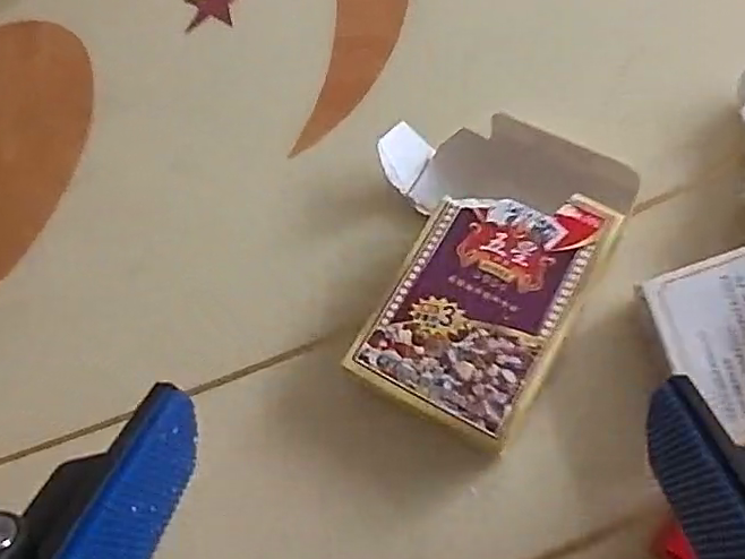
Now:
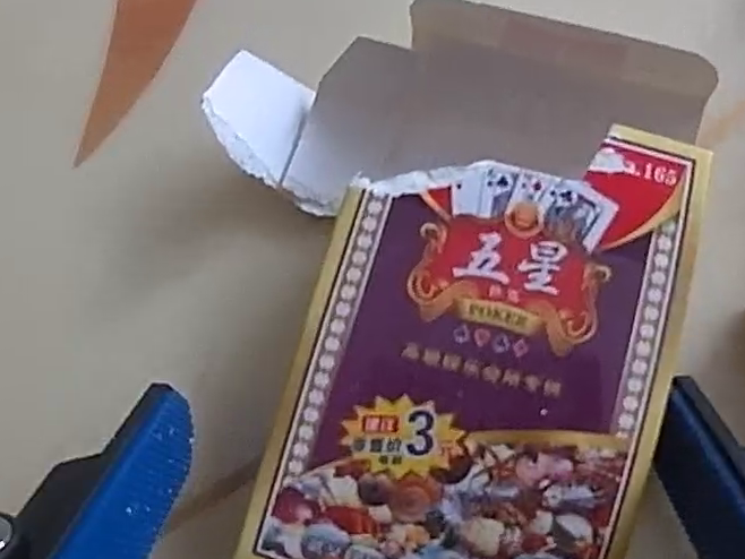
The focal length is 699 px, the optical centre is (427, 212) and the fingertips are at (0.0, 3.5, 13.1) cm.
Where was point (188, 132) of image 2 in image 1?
[356, 159]
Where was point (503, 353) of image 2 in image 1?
[494, 288]
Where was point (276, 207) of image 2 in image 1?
[402, 205]
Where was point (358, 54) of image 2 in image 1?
[460, 136]
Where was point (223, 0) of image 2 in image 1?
[388, 86]
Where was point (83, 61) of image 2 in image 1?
[298, 105]
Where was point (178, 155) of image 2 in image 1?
[346, 170]
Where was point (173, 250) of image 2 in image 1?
[334, 220]
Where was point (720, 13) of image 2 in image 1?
[665, 141]
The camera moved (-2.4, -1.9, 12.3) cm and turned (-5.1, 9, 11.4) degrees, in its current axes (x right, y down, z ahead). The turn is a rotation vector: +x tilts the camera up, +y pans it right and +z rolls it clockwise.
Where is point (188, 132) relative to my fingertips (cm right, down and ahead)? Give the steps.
Same point in image 1: (356, 159)
Lens distortion: too large to triangulate
Depth ≈ 14.6 cm
Right of the camera ≈ -5.2 cm
Down from the camera ≈ -1.7 cm
From the fingertips = (right, down, depth) - fingertips = (-5.2, -1.7, 14.6) - (0.0, 3.5, 13.1) = (-5.2, -5.2, 1.5) cm
Would closing now pinch that exact spot? no
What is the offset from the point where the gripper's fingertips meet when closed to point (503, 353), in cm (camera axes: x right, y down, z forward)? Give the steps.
Same point in image 1: (494, 288)
Lens distortion: small
With the camera's turn undone = (494, 288) rotated by (5.1, -9, -11.4) degrees = (392, 222)
Shift in y = 222 - 353 = -131 px
Pixels from centre = 222 - 212 = 10 px
Depth = (focal length * move down - pixels from centre * move ahead) / shift = (699 * (-1.9) - 10 * 12.3) / (-131) = (-1328.1 - 123) / (-131) = -1451.1 / (-131) = 11.1 cm
Right of the camera = (x - centre x) * depth / focal length = (503 - 427) * 11.1 / 699 = 1.2 cm
Down from the camera = (y - centre y) * depth / focal length = (353 - 212) * 11.1 / 699 = 2.2 cm
From the fingertips = (right, down, depth) - fingertips = (1.2, 2.2, 11.1) - (0.0, 3.5, 13.1) = (1.2, -1.3, -2.0) cm
Would closing now pinch that exact spot? maybe
